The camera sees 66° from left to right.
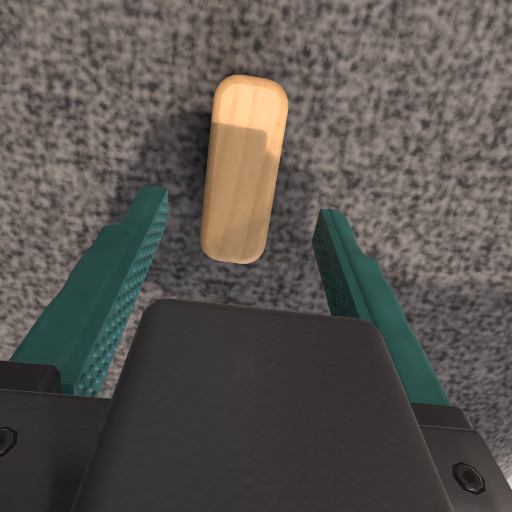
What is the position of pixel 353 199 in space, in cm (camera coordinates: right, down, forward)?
(5.8, -3.4, 23.5)

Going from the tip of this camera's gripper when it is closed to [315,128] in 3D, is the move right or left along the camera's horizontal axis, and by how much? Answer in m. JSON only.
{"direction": "right", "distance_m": 0.039}

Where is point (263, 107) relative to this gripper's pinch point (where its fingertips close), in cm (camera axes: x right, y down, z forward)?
(0.9, -5.3, 1.7)

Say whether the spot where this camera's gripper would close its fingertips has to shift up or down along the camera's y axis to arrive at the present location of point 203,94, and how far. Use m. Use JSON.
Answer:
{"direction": "up", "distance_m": 0.070}

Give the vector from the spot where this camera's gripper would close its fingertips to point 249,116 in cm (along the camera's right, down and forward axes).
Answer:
(0.3, -4.9, 1.8)

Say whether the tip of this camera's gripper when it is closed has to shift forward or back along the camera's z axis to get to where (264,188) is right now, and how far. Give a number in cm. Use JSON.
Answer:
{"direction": "forward", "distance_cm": 3.2}

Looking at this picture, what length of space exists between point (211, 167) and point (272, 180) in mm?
31

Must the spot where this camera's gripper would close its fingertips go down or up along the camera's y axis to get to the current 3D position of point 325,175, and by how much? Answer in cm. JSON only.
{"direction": "up", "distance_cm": 3.0}

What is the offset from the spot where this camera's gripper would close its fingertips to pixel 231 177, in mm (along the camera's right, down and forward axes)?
(-7, -22, 30)

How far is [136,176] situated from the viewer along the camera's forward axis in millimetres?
229

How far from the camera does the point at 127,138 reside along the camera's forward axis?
0.22m

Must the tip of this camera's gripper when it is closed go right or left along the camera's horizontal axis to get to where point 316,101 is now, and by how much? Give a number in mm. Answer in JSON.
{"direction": "right", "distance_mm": 38}

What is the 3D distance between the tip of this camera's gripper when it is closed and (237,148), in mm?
43

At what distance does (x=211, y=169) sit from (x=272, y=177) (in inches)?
1.21

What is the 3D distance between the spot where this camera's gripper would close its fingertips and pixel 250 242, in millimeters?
45

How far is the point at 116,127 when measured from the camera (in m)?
0.22

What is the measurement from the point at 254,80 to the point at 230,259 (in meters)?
0.09

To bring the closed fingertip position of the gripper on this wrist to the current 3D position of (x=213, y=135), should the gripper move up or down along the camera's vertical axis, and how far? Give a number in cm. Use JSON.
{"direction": "up", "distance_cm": 4.1}

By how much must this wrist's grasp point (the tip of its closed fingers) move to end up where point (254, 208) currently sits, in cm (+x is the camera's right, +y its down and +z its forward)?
(0.5, -0.8, 3.6)

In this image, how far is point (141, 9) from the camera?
198 millimetres
